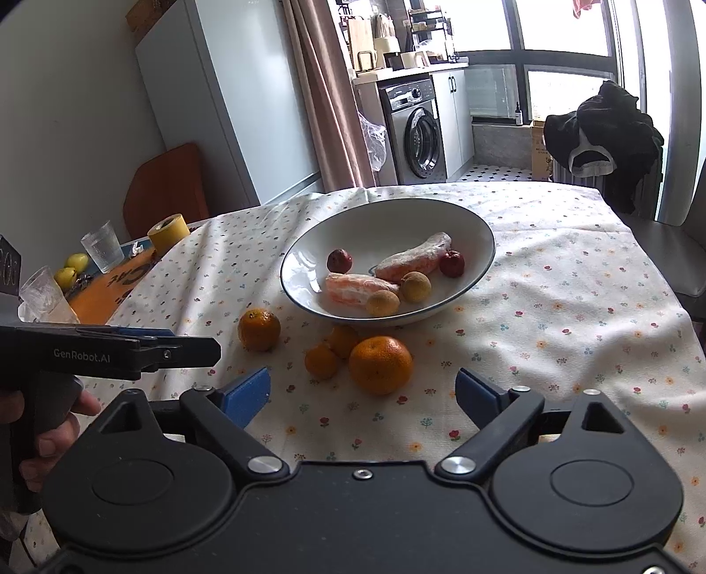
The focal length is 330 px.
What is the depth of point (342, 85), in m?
1.14
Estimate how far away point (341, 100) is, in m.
1.17
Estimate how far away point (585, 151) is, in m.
0.86
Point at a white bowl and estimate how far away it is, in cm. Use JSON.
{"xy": [376, 230], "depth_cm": 38.3}
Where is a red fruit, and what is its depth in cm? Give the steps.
Location: (452, 264)
Endpoints: (451, 250), (451, 277)
Size in pixels = 277 − 250 = 27 px
Physical size ≈ 2.6 cm
Depth = focal length × physical size / size in pixels = 330 × 2.6 / 27 = 31.8 cm
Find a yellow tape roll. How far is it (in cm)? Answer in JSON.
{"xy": [170, 230], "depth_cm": 53.6}
